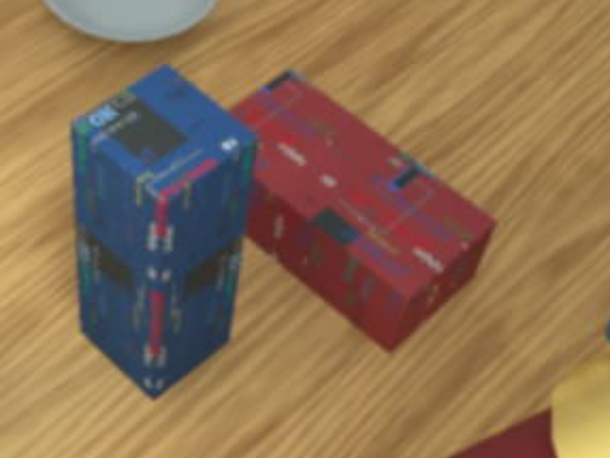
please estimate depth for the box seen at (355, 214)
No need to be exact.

75 centimeters

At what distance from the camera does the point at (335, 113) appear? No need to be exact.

80 centimeters

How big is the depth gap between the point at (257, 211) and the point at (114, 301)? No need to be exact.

10 centimeters

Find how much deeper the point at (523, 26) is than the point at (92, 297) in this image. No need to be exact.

28 centimeters

